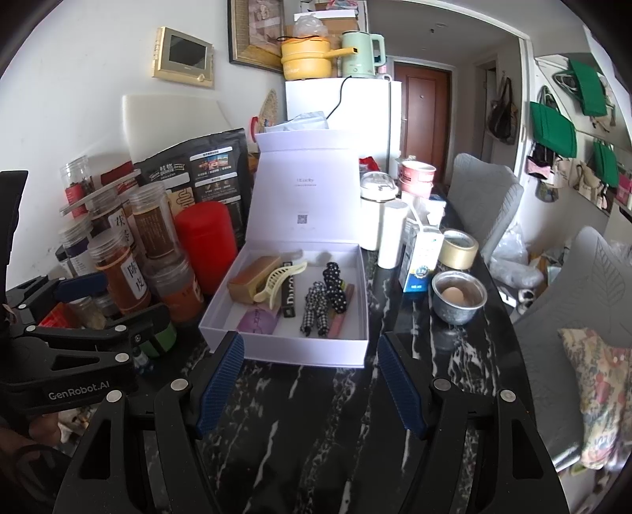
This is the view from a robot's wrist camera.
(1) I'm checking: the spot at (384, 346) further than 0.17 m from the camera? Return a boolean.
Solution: false
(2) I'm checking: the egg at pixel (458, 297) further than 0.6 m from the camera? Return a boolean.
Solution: false
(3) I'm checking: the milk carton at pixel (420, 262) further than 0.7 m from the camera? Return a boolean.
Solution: false
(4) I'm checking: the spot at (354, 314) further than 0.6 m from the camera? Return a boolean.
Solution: false
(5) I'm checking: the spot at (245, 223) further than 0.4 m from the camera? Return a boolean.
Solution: true
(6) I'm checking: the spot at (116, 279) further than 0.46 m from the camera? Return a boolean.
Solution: false
